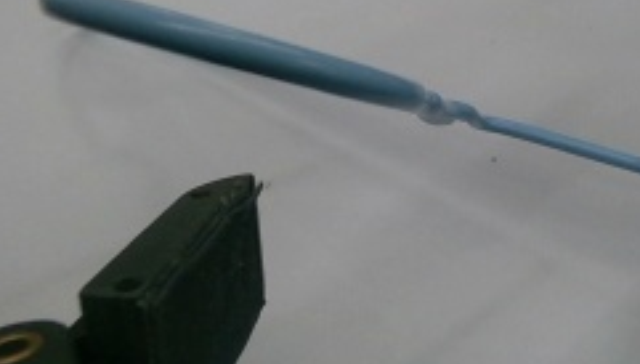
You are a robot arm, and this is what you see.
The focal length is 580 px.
Depth reading at the spot at (471, 144), in inches? Format: JSON

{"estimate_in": 10.4}

Depth reading at the spot at (466, 91), in inches? Format: JSON

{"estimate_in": 11.4}

Depth reading at the spot at (232, 160), in inches? Format: JSON

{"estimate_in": 9.7}

Depth reading at the spot at (296, 261), in inches? Format: JSON

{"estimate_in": 8.5}

Depth reading at the spot at (497, 174), in inches? Format: JSON

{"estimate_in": 9.9}

Depth reading at the spot at (601, 240), in inches? Format: JSON

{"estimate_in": 9.1}

Depth of the spot at (126, 147) from the viewer, in inches? Format: JSON

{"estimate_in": 9.6}

